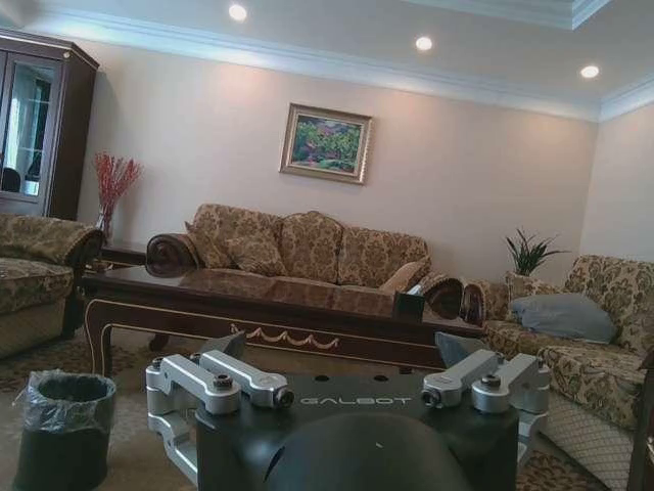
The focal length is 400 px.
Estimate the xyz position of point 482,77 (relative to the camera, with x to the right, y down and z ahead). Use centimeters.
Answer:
(149.1, -159.0, 368.2)

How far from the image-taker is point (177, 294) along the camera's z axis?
162.1 cm

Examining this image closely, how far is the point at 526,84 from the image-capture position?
12.112 ft

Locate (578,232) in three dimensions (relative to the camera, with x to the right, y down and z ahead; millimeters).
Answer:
(2471, -155, 3818)

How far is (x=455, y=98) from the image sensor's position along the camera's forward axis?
147.74 inches

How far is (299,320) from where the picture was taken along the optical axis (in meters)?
1.66

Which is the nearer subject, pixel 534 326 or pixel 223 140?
pixel 534 326

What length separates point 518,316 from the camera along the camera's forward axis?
7.516ft

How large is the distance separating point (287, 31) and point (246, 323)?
9.123 ft

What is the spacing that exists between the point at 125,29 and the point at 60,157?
133.9 cm

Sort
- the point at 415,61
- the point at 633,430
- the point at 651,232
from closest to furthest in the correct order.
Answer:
the point at 633,430, the point at 651,232, the point at 415,61

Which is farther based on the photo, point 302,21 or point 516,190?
point 516,190

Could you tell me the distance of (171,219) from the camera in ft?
12.02

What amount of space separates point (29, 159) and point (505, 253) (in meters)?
4.26

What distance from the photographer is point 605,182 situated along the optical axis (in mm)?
3612

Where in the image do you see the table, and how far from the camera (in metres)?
(276,307), 1.640 metres

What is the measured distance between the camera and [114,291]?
162.5 centimetres

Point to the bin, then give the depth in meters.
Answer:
(63, 429), 1.004 meters

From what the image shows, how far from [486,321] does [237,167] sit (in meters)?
2.48
